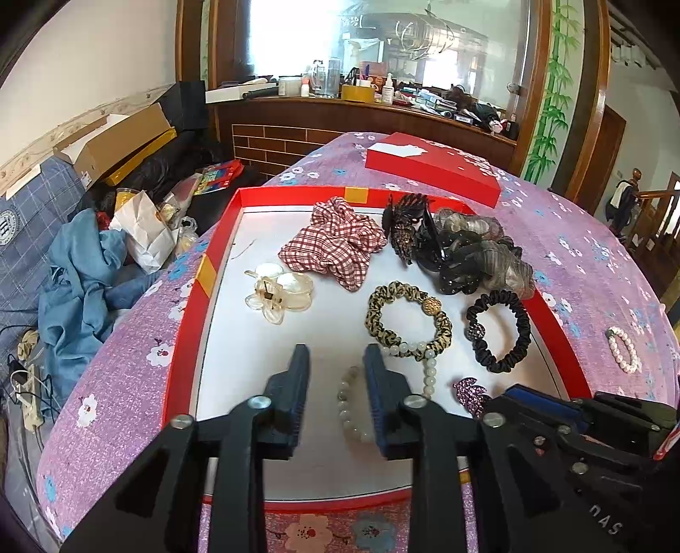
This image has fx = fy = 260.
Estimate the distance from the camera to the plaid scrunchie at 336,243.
6.9 inches

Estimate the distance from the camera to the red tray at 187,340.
5.1 inches

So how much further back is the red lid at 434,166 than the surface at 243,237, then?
5.5 inches

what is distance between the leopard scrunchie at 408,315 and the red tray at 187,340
5.7 inches

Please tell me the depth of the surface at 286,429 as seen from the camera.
2.8 inches

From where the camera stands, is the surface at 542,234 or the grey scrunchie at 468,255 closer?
the grey scrunchie at 468,255

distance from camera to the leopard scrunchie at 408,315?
7.0 inches

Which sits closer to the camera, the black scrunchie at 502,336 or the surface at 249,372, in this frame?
the surface at 249,372

